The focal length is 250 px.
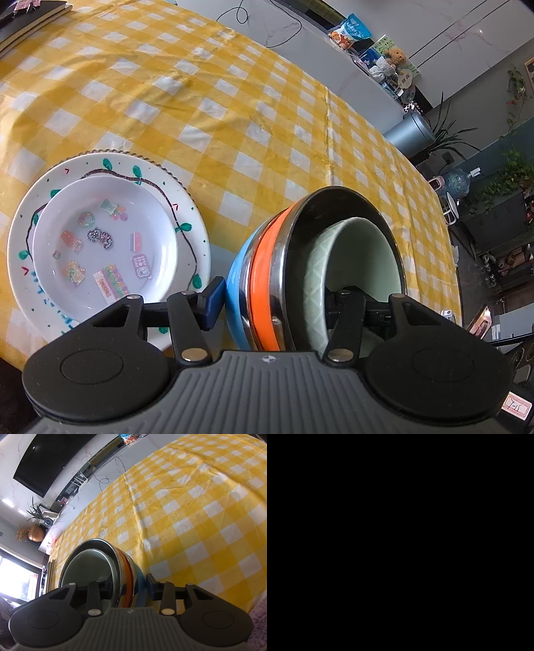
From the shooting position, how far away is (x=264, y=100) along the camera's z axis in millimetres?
315

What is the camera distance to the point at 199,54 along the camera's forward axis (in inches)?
11.17

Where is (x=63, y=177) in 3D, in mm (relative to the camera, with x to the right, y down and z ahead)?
(-140, -31, 126)

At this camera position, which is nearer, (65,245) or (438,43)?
(65,245)

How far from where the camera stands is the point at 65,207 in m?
0.117

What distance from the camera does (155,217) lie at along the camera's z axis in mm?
151

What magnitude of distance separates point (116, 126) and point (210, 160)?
0.316ft

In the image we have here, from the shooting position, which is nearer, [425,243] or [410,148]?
[425,243]

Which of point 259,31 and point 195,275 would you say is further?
point 259,31

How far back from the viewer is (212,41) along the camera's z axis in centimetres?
31.7

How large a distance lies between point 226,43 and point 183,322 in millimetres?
426

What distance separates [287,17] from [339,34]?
1.251 ft

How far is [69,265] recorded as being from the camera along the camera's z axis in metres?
0.112

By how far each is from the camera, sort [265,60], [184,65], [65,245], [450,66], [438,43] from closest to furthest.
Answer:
[65,245] → [184,65] → [265,60] → [438,43] → [450,66]

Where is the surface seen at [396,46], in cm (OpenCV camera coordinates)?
(84.2, -115.2, 116.7)

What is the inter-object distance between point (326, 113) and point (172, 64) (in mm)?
272

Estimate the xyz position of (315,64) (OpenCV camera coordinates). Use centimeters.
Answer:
(28.3, -92.9, 122.4)

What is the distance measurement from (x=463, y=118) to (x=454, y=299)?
1.862 meters

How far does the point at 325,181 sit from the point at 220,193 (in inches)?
6.04

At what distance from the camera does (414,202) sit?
1.600 feet

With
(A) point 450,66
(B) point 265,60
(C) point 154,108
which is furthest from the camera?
(A) point 450,66

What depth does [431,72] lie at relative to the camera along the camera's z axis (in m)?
1.244

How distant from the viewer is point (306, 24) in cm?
107.2
